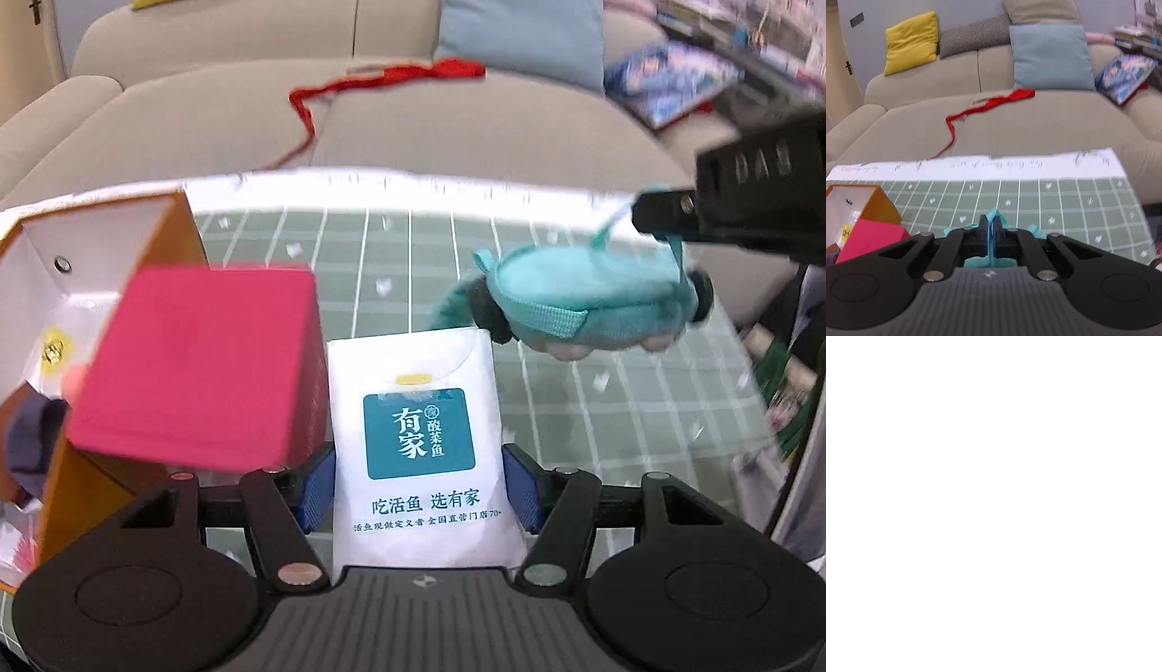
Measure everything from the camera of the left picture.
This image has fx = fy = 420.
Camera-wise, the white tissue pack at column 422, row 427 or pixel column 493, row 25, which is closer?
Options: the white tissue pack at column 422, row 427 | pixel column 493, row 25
the white tissue pack at column 422, row 427
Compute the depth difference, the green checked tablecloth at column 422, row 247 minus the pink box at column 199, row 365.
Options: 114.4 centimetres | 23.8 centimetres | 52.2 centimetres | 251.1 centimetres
23.8 centimetres
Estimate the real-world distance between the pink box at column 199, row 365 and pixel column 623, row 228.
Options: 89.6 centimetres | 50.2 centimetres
50.2 centimetres
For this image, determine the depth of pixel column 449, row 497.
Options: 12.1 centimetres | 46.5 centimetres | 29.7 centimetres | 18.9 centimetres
12.1 centimetres
